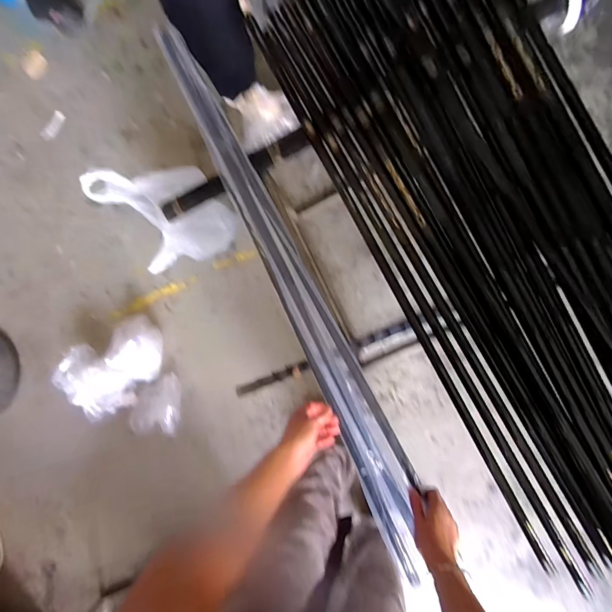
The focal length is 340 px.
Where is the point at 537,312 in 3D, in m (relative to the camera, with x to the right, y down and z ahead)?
(0.403, 0.012, 0.597)

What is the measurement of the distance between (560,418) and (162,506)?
52.73 inches

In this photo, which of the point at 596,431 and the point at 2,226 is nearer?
the point at 596,431

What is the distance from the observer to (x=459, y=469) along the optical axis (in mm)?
1086

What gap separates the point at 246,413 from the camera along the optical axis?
48.07 inches

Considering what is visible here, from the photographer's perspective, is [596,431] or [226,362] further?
[226,362]

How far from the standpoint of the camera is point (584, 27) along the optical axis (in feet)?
3.422

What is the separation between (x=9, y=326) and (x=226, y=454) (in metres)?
1.066

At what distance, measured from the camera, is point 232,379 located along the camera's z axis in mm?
1245

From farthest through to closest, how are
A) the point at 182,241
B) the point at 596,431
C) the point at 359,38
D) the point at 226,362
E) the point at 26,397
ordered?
1. the point at 26,397
2. the point at 226,362
3. the point at 182,241
4. the point at 359,38
5. the point at 596,431

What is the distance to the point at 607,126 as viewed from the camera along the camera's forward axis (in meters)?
1.079

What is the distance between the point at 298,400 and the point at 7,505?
1.308 metres

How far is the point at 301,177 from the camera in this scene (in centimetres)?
124.7

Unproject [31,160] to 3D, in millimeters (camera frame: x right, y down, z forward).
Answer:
(-1161, -616, 1453)

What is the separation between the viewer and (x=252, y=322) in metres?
1.227

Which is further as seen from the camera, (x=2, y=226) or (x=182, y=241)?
(x=2, y=226)

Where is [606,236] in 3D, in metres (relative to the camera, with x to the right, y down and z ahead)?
(0.510, -0.117, 0.582)

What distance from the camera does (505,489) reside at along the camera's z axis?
0.600 meters

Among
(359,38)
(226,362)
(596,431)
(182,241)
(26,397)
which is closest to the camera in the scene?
(596,431)

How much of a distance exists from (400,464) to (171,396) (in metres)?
0.922

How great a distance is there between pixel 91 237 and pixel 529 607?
197.8 centimetres

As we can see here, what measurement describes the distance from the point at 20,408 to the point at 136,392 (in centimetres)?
53.0

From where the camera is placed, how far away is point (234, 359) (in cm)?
125.2
